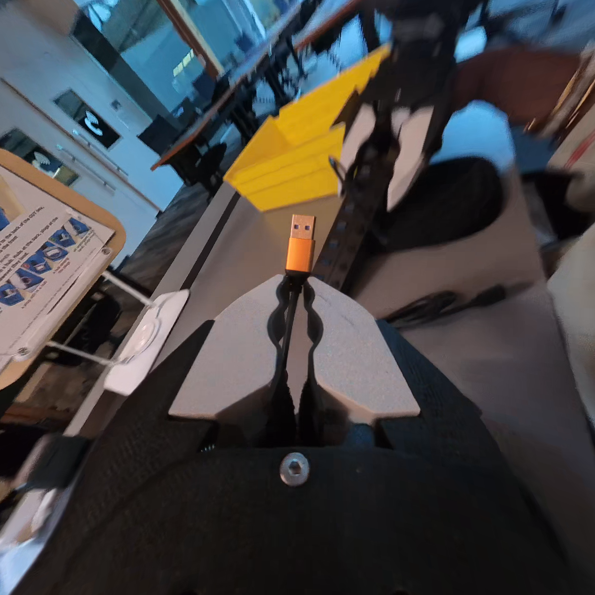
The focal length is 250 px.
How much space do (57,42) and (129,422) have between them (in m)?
6.408

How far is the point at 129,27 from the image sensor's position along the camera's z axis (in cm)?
406.4

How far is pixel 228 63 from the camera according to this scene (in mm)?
4661

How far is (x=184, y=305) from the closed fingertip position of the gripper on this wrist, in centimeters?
44.4

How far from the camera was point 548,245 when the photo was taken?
0.245m

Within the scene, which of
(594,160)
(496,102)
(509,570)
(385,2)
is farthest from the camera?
(496,102)

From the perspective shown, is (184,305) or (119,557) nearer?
(119,557)

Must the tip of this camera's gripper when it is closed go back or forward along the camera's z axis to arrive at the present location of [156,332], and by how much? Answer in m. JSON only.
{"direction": "forward", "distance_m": 0.368}

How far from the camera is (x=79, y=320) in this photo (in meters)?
1.443

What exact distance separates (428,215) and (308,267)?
0.662ft

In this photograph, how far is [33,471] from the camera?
37.5 cm

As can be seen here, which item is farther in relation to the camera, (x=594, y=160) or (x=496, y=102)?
(x=496, y=102)

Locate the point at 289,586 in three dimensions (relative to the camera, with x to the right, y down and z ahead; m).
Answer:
(-0.001, 0.042, 0.037)

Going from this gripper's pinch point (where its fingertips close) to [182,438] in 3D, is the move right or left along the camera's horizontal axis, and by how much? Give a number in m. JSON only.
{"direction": "left", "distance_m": 0.026}

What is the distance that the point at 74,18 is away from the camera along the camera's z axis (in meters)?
3.623

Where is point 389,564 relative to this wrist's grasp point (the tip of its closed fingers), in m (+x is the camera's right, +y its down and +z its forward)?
(0.015, 0.051, -0.105)

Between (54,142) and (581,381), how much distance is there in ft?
18.366

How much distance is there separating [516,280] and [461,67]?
0.735 feet

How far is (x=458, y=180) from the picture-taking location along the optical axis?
26.9cm

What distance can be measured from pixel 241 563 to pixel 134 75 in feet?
20.352

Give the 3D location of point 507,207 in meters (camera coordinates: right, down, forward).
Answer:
(0.202, -0.087, 0.240)

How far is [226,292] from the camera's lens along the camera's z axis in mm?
455

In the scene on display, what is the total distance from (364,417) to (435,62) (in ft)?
1.031

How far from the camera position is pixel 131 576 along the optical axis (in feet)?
0.123

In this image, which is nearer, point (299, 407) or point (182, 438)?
point (182, 438)

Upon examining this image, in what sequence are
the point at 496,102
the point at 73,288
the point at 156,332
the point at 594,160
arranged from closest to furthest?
the point at 594,160, the point at 496,102, the point at 73,288, the point at 156,332

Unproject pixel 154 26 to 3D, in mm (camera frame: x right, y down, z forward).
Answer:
(-2495, -4733, 4355)
